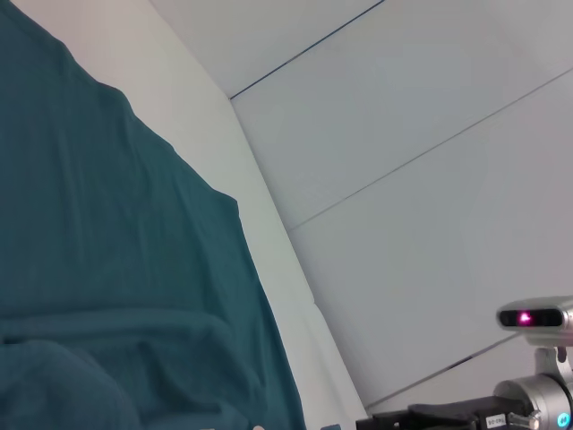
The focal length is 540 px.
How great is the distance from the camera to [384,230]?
1.07m

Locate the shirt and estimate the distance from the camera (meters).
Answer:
(108, 270), 0.412 meters

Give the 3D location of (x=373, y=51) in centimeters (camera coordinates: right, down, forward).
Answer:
(20.7, -37.4, 122.6)

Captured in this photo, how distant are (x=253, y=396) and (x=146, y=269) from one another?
157 millimetres

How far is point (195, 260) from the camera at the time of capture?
1.887 feet

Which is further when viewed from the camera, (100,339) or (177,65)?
(177,65)

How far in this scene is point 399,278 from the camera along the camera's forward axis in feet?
3.37

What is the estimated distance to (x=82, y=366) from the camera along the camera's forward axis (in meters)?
0.28

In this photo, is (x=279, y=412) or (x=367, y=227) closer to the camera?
(x=279, y=412)

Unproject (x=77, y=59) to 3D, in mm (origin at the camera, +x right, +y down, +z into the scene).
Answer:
(-215, -168, 580)

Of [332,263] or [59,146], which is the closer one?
[59,146]

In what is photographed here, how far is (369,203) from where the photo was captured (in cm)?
110.4

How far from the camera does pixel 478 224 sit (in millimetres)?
1004

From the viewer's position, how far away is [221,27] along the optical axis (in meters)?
1.17

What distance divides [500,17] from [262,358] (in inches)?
36.10

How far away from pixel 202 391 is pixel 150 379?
51 mm

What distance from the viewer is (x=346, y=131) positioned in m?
1.18

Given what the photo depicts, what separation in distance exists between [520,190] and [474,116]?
180mm
